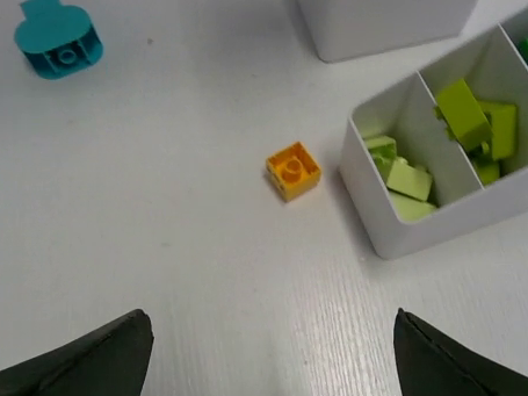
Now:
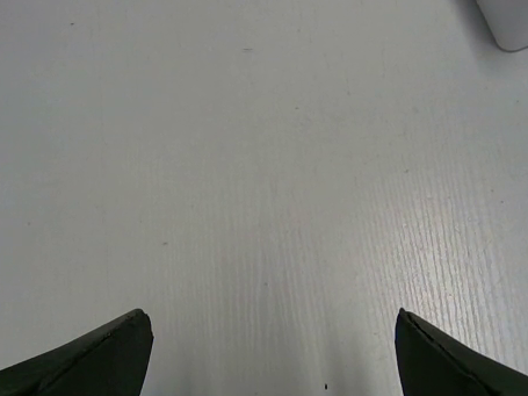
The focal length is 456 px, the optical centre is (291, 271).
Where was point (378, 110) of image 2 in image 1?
[281, 307]
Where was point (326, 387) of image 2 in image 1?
out of view
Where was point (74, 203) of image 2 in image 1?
out of view
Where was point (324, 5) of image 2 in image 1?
[234, 208]
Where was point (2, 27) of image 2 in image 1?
out of view
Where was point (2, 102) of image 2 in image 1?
out of view
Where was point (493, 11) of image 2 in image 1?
[372, 231]
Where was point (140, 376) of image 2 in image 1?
on the gripper
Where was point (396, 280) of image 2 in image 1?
out of view
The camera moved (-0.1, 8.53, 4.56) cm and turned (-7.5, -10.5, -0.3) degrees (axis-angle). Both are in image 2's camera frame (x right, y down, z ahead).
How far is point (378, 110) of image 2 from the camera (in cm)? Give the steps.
In image 1: (281, 307)
Lens distortion: small
Corrected for the turn = (281, 307) rotated by (7.5, 10.5, 0.3) degrees = (365, 247)
Shift in y = 247 - 110 = 137 px
Pixels from centre = 247 - 271 = -24 px
Depth = (focal length * move down - pixels from centre * move ahead) / shift = (456 * 8.53 - (-24) * 4.56) / 137 = (3889.68 - (-109.44)) / 137 = 3999.12 / 137 = 29.2 cm
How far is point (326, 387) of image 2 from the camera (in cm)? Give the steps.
In image 1: out of view, so can't triangulate
Estimated depth: about 26.3 cm
